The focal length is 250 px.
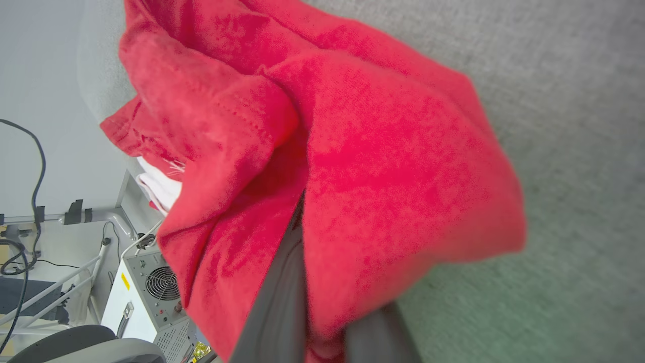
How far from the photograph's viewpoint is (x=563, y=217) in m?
0.07

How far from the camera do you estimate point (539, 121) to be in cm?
7.5

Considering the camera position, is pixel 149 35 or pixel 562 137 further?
pixel 149 35

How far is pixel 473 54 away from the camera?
0.09m

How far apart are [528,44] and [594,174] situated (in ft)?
0.15

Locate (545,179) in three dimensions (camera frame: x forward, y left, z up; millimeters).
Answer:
(74, -70, -1)

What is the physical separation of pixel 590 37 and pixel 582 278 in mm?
73

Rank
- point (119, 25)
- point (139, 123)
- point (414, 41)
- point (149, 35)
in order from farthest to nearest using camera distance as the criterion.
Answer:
point (119, 25) → point (139, 123) → point (149, 35) → point (414, 41)

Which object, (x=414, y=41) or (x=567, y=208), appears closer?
(x=567, y=208)

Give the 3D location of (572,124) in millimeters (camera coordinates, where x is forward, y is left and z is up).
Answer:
(71, -76, 16)

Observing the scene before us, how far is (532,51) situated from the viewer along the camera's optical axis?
76 mm

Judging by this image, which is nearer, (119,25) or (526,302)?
(526,302)

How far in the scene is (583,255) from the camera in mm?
70

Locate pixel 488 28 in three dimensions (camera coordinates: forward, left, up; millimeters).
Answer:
(83, -58, 52)

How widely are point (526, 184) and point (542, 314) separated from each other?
0.04 metres

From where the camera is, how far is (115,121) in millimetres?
175

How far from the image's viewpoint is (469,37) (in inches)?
3.37

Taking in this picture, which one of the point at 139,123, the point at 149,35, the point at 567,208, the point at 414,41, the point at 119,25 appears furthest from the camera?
the point at 119,25

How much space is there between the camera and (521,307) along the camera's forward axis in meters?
0.08

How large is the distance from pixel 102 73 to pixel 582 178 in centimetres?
42.8

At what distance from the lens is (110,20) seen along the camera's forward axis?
270 millimetres

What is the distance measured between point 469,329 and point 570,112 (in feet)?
0.26
